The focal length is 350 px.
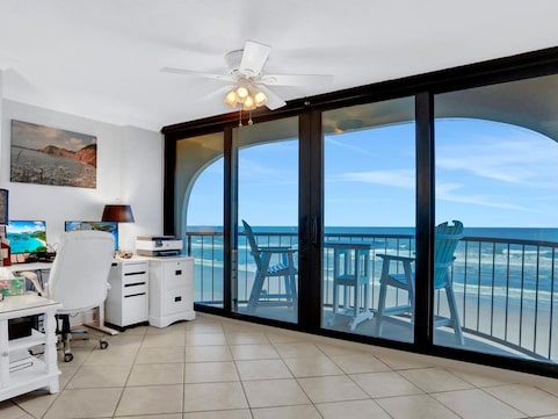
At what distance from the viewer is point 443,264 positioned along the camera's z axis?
308 cm

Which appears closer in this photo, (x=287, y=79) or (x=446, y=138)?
(x=287, y=79)

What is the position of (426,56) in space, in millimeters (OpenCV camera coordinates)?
(1076, -1126, 2738)

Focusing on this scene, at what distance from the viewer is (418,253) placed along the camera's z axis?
121 inches

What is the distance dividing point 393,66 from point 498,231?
5.13 feet

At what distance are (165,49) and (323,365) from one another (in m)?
2.70

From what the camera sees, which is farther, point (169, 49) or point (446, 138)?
point (446, 138)

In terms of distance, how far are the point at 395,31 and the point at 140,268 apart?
10.5 ft

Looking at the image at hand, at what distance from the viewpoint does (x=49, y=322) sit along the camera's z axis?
219cm

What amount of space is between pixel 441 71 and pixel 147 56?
231cm

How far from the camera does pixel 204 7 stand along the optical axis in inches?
79.1

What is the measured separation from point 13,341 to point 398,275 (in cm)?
313

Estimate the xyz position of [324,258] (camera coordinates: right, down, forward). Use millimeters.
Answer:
(439, 489, 3535)

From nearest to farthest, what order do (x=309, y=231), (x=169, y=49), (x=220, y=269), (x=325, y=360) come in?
(x=169, y=49), (x=325, y=360), (x=309, y=231), (x=220, y=269)

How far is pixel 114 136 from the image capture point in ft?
13.6

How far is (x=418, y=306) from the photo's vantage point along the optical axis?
3031 mm

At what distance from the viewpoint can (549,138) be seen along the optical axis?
278cm

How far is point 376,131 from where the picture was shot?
3.45 m

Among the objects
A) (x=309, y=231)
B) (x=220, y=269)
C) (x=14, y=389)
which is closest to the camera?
(x=14, y=389)

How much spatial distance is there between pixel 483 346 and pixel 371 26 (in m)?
2.58

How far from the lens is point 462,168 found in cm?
304

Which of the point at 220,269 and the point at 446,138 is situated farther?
the point at 220,269

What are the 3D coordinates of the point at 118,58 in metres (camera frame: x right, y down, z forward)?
(-1.22, -1.15, 2.63)
